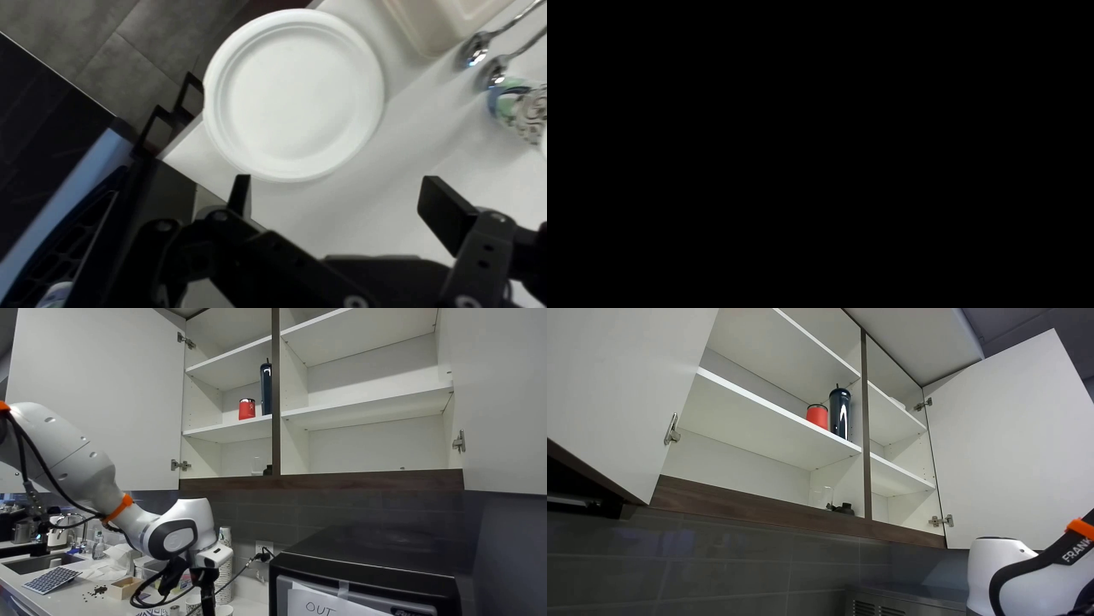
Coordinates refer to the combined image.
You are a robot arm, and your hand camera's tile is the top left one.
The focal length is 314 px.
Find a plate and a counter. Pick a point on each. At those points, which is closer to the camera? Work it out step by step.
Plate: at (294, 97), depth ≈ 38.7 cm
Counter: at (418, 150), depth ≈ 46.2 cm
Depths: 38.7 < 46.2
Closer to the camera: plate
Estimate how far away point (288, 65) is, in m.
0.367
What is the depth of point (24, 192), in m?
1.265
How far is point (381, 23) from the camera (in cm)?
36.0
